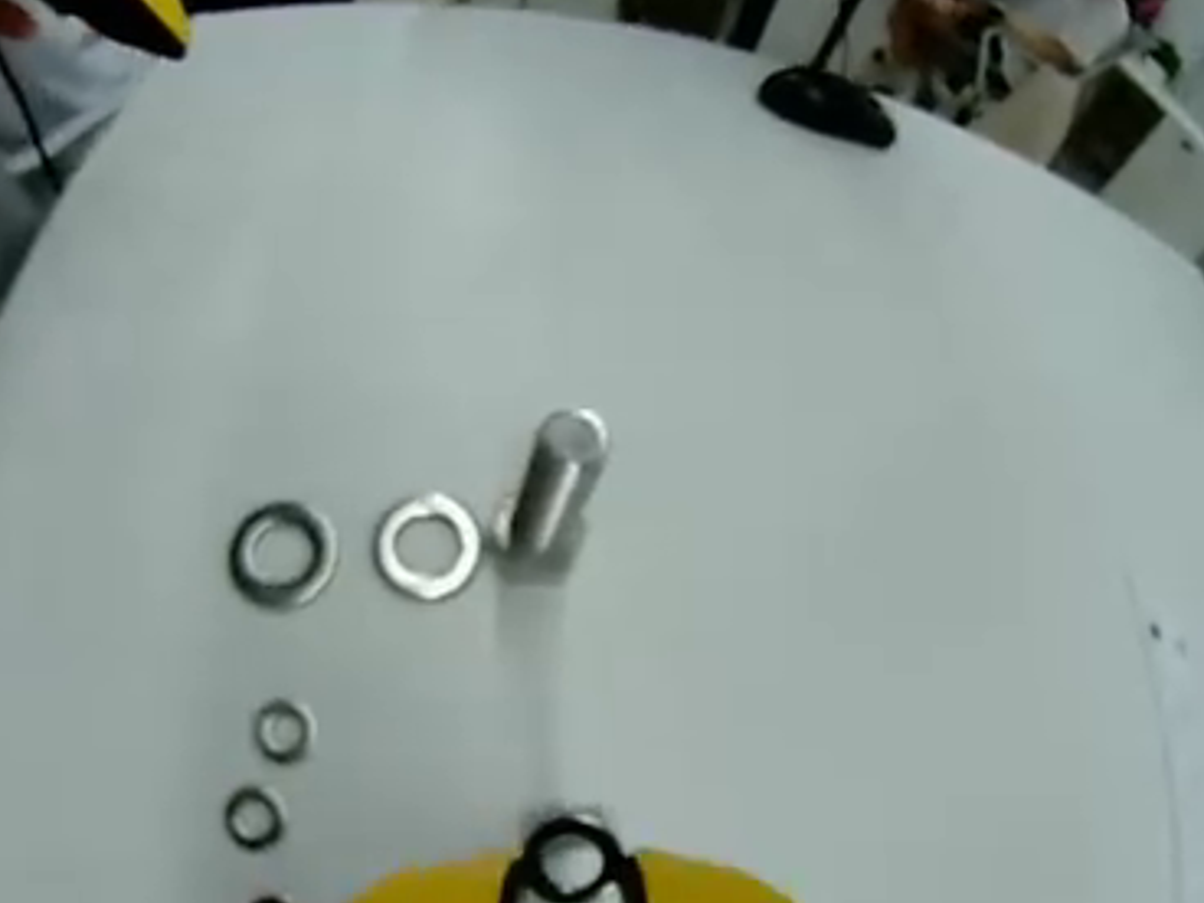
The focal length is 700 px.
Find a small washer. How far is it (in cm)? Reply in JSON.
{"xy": [433, 508], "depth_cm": 22.7}
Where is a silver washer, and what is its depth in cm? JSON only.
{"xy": [279, 721], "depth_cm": 19.2}
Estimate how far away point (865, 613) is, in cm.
24.2
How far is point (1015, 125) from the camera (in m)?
1.372
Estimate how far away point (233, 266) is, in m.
0.258
